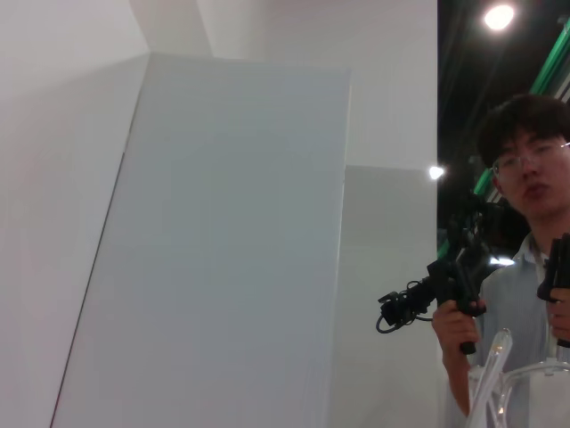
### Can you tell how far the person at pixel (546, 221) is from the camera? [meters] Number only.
1.009

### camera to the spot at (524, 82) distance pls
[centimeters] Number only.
353.7

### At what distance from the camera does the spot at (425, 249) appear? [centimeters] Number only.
175.2

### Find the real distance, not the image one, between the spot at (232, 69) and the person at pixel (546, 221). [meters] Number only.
0.647

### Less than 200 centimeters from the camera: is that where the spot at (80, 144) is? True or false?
true

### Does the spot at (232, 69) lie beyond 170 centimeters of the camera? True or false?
false

